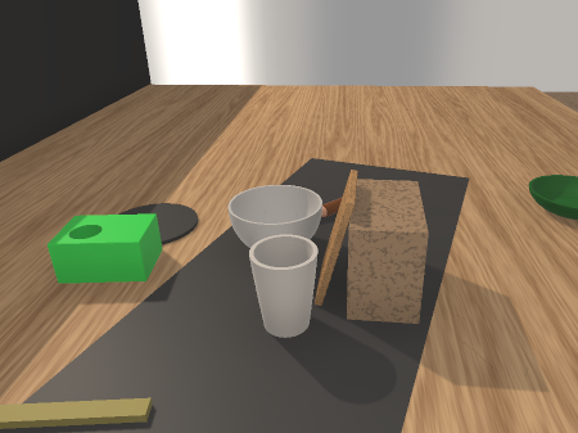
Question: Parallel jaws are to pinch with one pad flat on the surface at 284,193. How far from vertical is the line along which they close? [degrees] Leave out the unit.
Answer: 84

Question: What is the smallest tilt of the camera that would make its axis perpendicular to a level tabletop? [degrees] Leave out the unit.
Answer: 63

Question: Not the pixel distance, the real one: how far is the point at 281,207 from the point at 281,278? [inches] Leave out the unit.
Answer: 7.0

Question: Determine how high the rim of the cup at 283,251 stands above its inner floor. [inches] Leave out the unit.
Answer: 2.2

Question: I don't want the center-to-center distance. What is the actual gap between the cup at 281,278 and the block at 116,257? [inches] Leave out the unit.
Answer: 4.5

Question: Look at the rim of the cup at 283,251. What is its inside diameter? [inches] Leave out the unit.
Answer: 1.7

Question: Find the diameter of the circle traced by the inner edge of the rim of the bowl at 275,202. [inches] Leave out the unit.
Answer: 3.3

